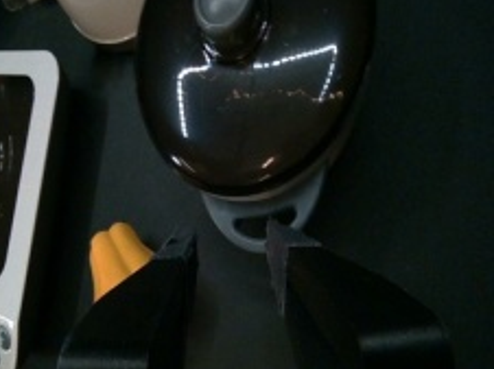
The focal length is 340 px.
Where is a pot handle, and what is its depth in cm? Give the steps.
Location: (230, 217)
Opposite edges: (219, 227), (315, 204)
Apparent span = √((315 - 219)² + (227 - 204)²) = 99 px
Real span ≈ 4.5 cm
Depth = focal length × real span / apparent span = 340 × 4.5 / 99 = 15.5 cm
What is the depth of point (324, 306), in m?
0.088
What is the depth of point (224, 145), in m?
0.151
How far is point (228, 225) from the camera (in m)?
0.164
